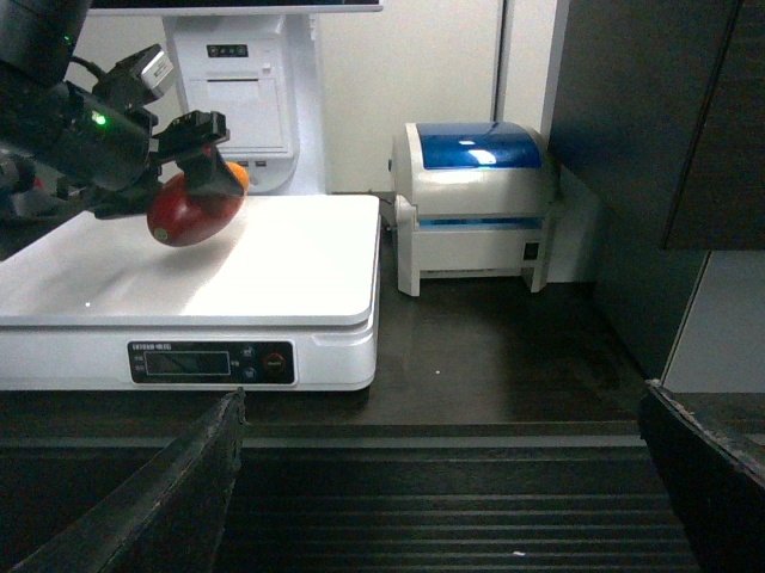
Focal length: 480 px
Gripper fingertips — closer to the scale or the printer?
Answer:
scale
